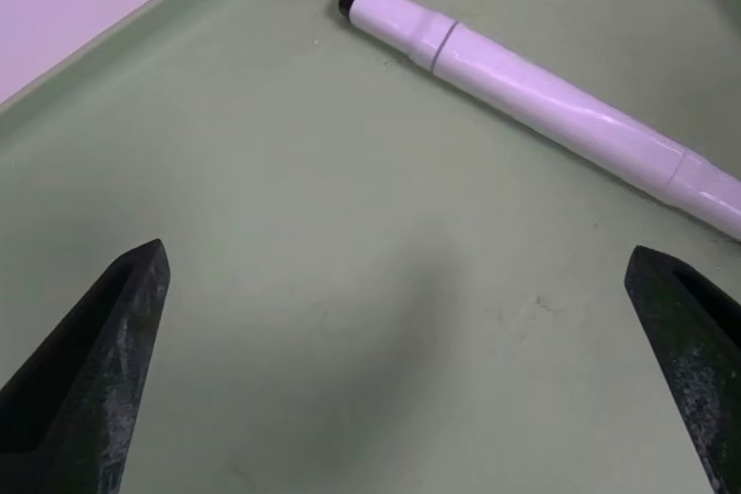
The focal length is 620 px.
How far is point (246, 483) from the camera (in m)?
0.201
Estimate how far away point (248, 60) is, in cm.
20.9
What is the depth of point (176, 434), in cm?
20.3
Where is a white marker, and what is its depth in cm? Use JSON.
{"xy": [441, 45], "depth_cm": 19.0}
